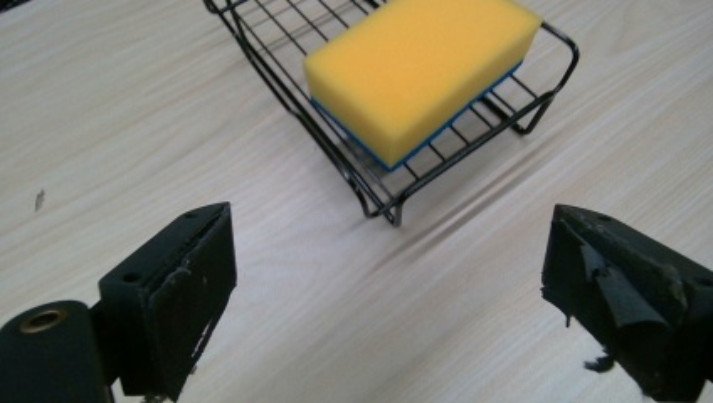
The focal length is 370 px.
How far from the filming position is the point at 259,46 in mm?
286

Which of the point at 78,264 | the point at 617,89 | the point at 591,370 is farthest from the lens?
the point at 617,89

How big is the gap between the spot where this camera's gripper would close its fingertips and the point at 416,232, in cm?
10.5

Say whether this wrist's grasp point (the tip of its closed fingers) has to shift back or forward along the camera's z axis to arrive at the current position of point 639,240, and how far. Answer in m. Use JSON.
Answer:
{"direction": "back", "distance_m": 0.042}

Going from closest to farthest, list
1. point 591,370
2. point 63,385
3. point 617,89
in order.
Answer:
1. point 63,385
2. point 591,370
3. point 617,89

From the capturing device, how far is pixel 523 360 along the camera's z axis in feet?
0.60

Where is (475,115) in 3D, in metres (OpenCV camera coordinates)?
(0.081, -0.058, 0.246)

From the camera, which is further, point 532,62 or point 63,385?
point 532,62

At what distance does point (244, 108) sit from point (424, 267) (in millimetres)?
167

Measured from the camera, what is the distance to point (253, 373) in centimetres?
18.7

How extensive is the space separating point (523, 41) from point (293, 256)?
17.2 cm

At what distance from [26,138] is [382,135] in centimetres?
26.7

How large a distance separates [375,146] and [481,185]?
0.263ft

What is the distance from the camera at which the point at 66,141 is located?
258 millimetres

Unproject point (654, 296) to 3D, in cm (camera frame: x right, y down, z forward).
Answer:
(5.2, 1.7, 6.3)

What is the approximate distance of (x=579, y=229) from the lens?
0.264ft

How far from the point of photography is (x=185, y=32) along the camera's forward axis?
0.30m

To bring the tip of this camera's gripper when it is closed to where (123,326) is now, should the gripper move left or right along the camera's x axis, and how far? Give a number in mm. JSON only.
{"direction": "left", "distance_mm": 50}

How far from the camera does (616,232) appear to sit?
0.07 metres

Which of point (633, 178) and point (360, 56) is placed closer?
point (360, 56)

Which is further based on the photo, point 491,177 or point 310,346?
point 491,177

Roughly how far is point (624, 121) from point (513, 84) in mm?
74

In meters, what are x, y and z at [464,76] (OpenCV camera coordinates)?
(0.054, -0.061, 0.177)

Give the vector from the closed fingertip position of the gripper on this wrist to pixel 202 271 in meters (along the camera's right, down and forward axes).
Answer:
(-0.043, 0.008, -0.036)

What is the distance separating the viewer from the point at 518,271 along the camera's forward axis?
200 mm

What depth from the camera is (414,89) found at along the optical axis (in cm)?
17.5

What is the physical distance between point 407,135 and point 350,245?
0.246ft
